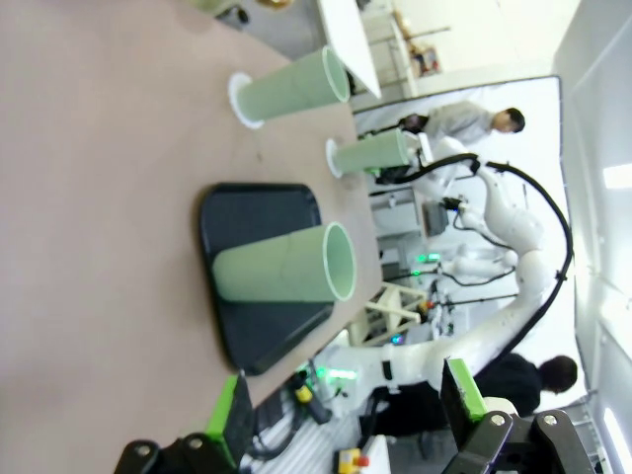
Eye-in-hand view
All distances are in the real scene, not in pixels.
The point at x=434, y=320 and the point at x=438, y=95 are 1.72 m apart.
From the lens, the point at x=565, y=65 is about 3.20 m away.
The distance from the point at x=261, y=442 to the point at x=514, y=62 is 4.29 m.
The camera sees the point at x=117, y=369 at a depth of 0.29 m.
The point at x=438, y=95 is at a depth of 2.55 m.
